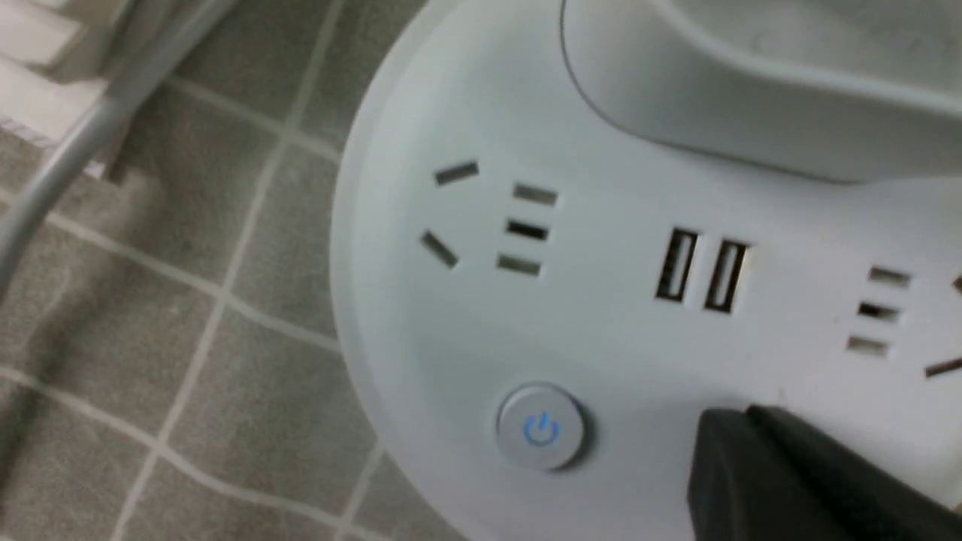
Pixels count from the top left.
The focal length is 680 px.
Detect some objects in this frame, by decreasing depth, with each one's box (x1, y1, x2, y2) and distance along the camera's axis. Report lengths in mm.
- gray cable: [0, 0, 238, 302]; 135 mm
- white round power strip: [331, 0, 962, 541]; 118 mm

